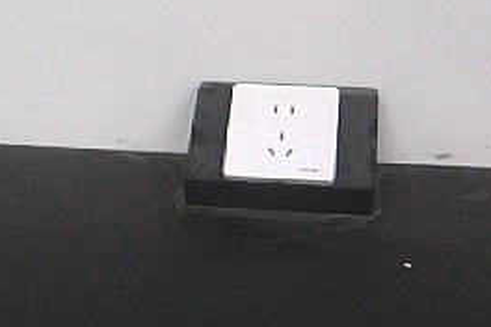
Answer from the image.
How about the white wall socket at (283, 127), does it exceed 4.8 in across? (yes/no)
No

